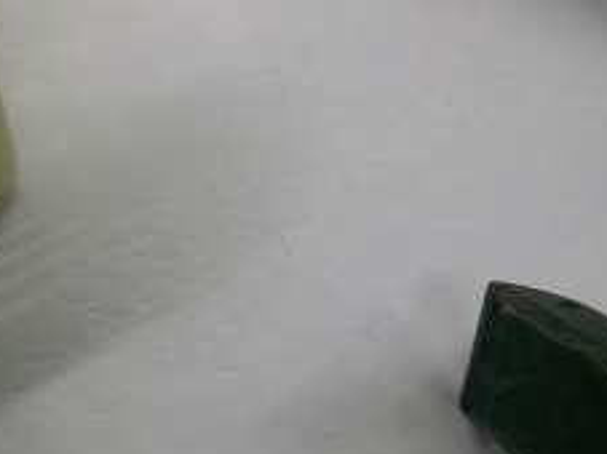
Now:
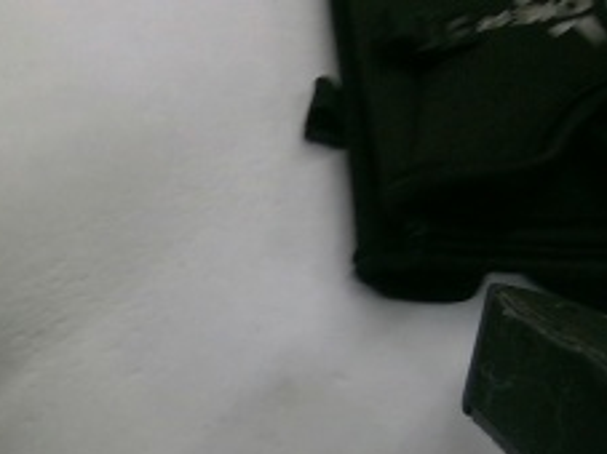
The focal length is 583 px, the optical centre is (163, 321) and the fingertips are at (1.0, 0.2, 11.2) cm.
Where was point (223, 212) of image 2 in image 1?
[337, 200]
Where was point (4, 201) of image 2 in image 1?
[88, 159]
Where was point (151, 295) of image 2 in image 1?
[251, 282]
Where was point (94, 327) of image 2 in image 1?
[184, 312]
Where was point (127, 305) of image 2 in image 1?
[222, 291]
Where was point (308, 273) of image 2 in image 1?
[428, 278]
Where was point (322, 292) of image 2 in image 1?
[441, 298]
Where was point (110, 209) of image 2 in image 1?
[209, 182]
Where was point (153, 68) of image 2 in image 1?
[266, 34]
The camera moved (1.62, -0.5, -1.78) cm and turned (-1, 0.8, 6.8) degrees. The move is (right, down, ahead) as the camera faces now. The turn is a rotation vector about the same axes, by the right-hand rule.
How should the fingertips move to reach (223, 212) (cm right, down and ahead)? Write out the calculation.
In image 1: (337, 200)
Lens distortion: small
Corrected for the turn = (337, 200) rotated by (1, -0.8, -6.8) degrees = (313, 171)
Disparity in x = 313 − 223 = 90 px
Pixels from centre = 313 − 163 = 150 px
Depth = (focal length × move right − pixels from centre × move ahead) ÷ disparity = (583 × 1.62 − 150 × (-1.78)) ÷ 90 = (944.46 − (-267)) ÷ 90 = 1211.46 ÷ 90 = 13.5 cm
Right of the camera = (x − centre x) × depth ÷ focal length = (223 − 163) × 13.5 ÷ 583 = 1.4 cm
Down from the camera = (y − centre y) × depth ÷ focal length = (212 − 321) × 13.5 ÷ 583 = -2.5 cm
Offset = (right, down, depth) − fingertips = (1.4, -2.5, 13.5) − (1.0, 0.2, 11.2) = (0.4, -2.7, 2.3) cm
Between the fingers? no
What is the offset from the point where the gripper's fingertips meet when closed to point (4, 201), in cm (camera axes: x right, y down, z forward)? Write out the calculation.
In image 1: (88, 159)
Lens distortion: small
Corrected for the turn = (88, 159) rotated by (1, -0.8, -6.8) degrees = (60, 158)
Disparity in x = 60 − 4 = 56 px
Pixels from centre = 60 − 163 = -103 px
Depth = (focal length × move right − pixels from centre × move ahead) ÷ disparity = (583 × 1.62 − (-103) × (-1.78)) ÷ 56 = (944.46 − 183.34) ÷ 56 = 761.12 ÷ 56 = 13.6 cm
Right of the camera = (x − centre x) × depth ÷ focal length = (4 − 163) × 13.6 ÷ 583 = -3.7 cm
Down from the camera = (y − centre y) × depth ÷ focal length = (201 − 321) × 13.6 ÷ 583 = -2.8 cm
Offset = (right, down, depth) − fingertips = (-3.7, -2.8, 13.6) − (1.0, 0.2, 11.2) = (-4.7, -3.0, 2.4) cm
Between the fingers? no
